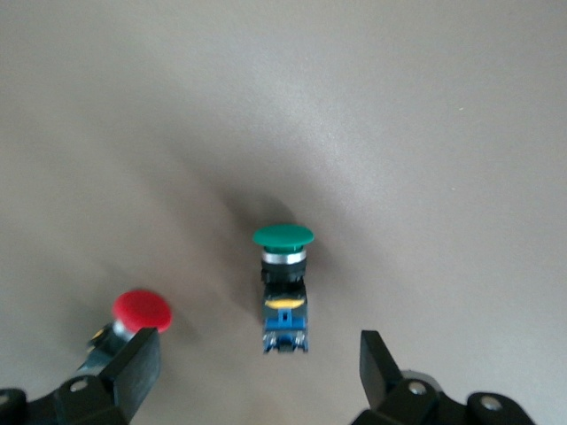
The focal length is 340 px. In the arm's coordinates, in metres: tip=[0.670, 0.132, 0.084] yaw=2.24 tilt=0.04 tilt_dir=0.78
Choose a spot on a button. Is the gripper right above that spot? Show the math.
Button: pixel (283, 288)
Spot straight below the gripper: (267, 299)
Gap right in the image ≈ 0.011 m
Gap up in the image ≈ 0.006 m
Image right, in the arm's axes = (cos(yaw), sin(yaw)) = (cos(2.24), sin(2.24)) = (-0.620, 0.784)
Image up, in the arm's axes = (-sin(yaw), cos(yaw)) = (-0.784, -0.620)
Move = gap right × image right + gap up × image up = 0.011 × (-0.620, 0.784) + 0.006 × (-0.784, -0.620) = (-0.012, 0.005) m
Goal = tip + move = (0.670, 0.132) + (-0.012, 0.005) = (0.658, 0.137) m
Length of the move = √((-0.012)² + 0.005²) = 0.013 m
Lined up (within 0.02 m)? 0.013 < 0.02, so yes
